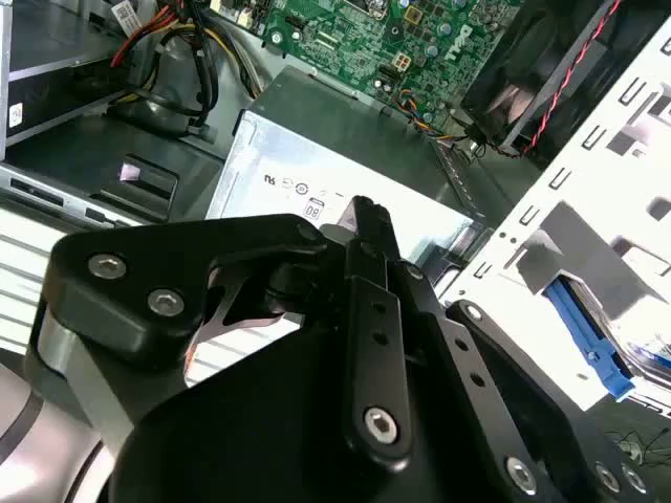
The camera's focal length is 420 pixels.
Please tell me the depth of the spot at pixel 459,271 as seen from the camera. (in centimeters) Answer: About 22.6 cm.
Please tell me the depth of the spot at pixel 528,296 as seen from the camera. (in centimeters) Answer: About 44.6 cm.
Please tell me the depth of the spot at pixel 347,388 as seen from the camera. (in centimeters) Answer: About 6.7 cm.
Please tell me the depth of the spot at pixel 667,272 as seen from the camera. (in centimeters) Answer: About 40.4 cm.
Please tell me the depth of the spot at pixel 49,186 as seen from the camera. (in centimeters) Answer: About 21.3 cm.
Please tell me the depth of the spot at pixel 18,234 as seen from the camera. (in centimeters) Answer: About 22.4 cm.
